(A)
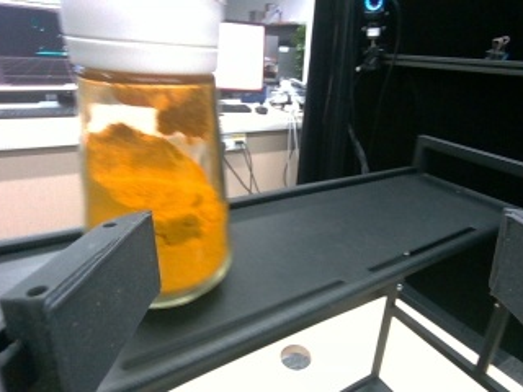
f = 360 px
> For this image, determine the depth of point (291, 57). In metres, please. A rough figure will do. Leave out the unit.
2.1
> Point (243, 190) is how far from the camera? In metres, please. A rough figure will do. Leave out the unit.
1.8
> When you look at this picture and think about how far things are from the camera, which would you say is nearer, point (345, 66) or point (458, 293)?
point (458, 293)
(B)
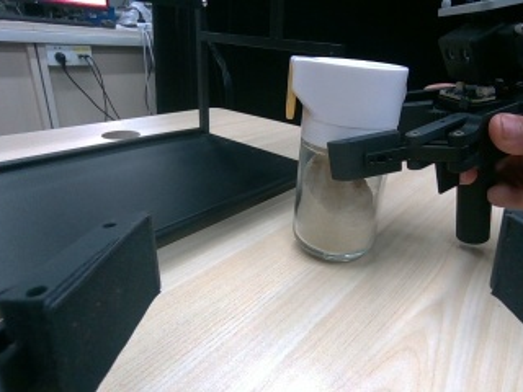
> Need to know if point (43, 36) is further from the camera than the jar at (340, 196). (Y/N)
Y
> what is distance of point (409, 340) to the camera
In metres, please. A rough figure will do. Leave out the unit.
0.2
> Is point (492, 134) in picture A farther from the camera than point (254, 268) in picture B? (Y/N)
Y
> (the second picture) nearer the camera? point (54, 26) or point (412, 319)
point (412, 319)
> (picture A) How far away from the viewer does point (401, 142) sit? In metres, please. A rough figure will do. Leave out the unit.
1.3
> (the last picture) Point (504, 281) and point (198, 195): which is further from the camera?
point (198, 195)
